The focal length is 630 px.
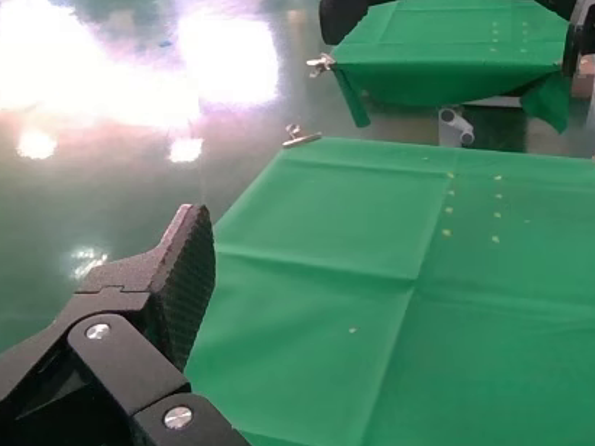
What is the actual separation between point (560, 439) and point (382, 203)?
45.0 cm

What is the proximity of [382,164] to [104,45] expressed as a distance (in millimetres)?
2972

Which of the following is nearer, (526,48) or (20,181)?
(526,48)

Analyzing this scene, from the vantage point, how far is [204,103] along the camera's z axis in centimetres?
296.5

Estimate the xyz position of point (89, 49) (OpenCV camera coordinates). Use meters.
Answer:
(-1.136, -0.957, 3.573)

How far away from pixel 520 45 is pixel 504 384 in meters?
1.047

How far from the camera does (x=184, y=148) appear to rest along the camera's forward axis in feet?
8.632

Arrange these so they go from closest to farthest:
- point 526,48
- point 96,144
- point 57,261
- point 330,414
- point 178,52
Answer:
1. point 330,414
2. point 526,48
3. point 57,261
4. point 96,144
5. point 178,52

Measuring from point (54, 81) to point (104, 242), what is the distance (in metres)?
1.451

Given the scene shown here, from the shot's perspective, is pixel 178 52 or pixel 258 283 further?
pixel 178 52

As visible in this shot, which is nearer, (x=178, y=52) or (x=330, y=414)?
(x=330, y=414)

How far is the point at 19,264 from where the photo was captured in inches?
83.16

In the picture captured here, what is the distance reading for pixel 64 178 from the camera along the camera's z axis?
251.3 cm

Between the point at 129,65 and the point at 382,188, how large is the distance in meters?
2.689

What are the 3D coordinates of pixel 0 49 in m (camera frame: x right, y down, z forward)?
(-1.626, -0.962, 3.637)

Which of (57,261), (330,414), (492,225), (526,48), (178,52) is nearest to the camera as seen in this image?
(330,414)

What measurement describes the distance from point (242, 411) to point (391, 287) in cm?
25.1

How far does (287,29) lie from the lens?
3.690 meters

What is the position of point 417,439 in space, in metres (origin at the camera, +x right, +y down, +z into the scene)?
(0.122, 0.217, 0.633)

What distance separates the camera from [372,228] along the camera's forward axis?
0.915m

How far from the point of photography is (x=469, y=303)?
777 mm

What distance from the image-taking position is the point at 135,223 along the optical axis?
7.345 feet

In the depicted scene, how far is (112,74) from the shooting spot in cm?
328.8
